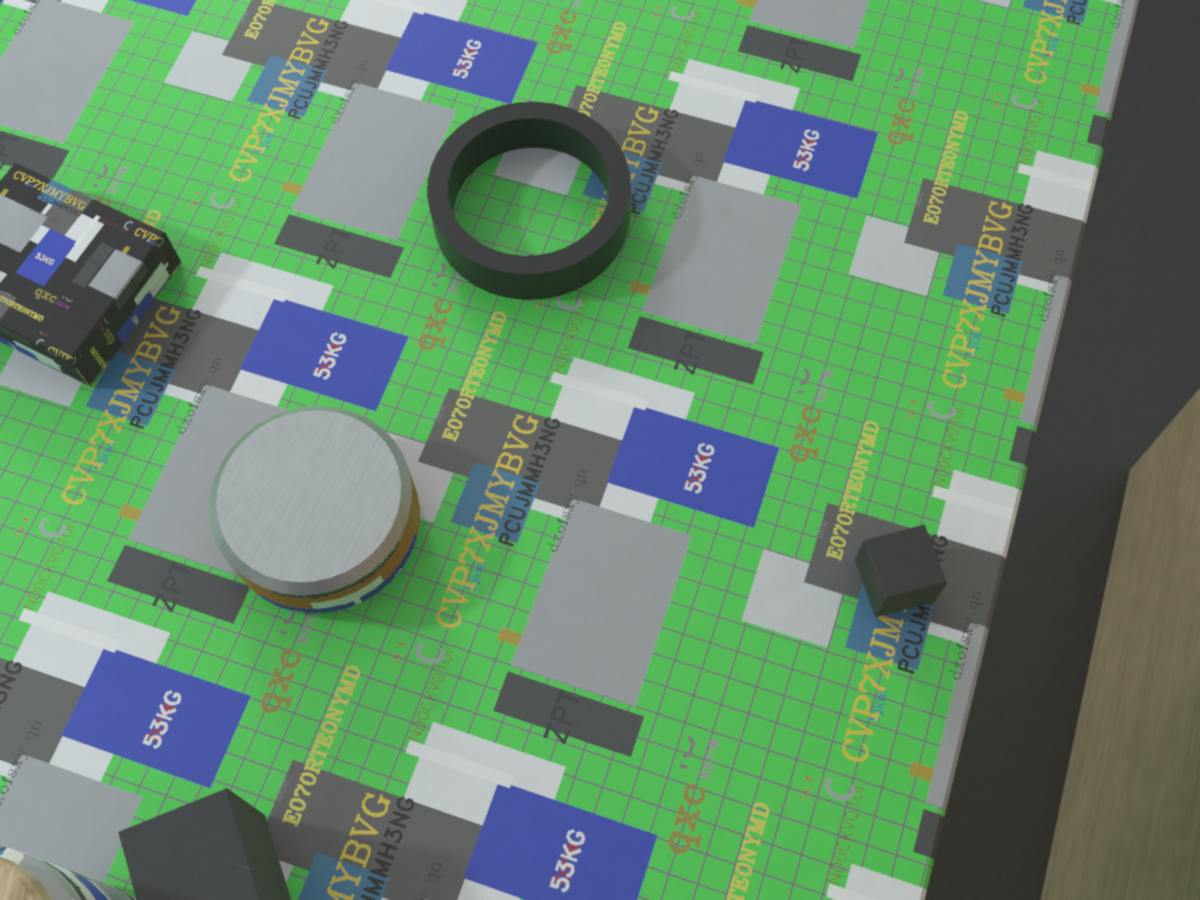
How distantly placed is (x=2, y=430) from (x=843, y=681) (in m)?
0.391

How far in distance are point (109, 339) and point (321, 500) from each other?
0.141 metres

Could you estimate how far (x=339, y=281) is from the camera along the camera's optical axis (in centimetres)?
67.5

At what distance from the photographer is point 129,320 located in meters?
0.659

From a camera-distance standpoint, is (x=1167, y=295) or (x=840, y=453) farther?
(x=1167, y=295)

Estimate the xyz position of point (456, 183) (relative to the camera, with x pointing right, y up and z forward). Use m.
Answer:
(-0.069, 0.128, 0.686)

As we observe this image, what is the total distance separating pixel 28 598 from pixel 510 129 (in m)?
0.307

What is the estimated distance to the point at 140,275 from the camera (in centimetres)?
65.1

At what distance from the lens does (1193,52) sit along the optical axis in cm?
167.8

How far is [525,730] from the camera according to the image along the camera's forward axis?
590mm

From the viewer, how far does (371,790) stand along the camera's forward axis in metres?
0.581

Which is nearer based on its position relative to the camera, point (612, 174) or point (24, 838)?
point (24, 838)

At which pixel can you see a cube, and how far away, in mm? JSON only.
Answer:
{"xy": [900, 570], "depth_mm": 587}

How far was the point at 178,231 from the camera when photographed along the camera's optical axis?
68.7 centimetres

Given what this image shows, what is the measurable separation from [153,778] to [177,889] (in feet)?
0.284

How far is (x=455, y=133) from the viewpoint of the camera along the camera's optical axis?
0.679 metres

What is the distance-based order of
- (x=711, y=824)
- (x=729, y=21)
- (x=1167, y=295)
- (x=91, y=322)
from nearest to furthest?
(x=711, y=824)
(x=91, y=322)
(x=729, y=21)
(x=1167, y=295)

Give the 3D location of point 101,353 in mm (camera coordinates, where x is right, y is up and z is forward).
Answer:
(-227, 44, 650)
